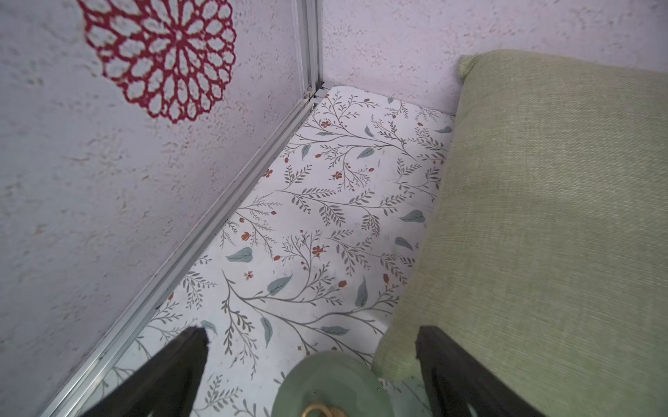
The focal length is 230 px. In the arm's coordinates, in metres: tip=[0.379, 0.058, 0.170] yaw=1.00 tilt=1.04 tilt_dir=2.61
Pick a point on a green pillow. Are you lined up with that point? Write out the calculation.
Green pillow: pixel (539, 280)
Going straight down, the gripper lands at: (328, 355)
Offset right in the image ~ 0.133 m
Offset up in the image ~ 0.033 m
Image right, in the arm's axes = (cos(yaw), sin(yaw)) = (cos(1.00), sin(1.00)) = (0.540, 0.841)
Image up, in the arm's axes = (-sin(yaw), cos(yaw)) = (-0.841, 0.540)
Move = offset right * image right + offset up * image up = 0.133 * (0.540, 0.841) + 0.033 * (-0.841, 0.540) = (0.044, 0.130) m
Target = tip + move = (0.379, 0.058) + (0.044, 0.130) = (0.423, 0.188) m
Length of the move = sqrt(0.044**2 + 0.130**2) = 0.137 m
Lined up (within 0.02 m)? 0.137 >= 0.02, so no
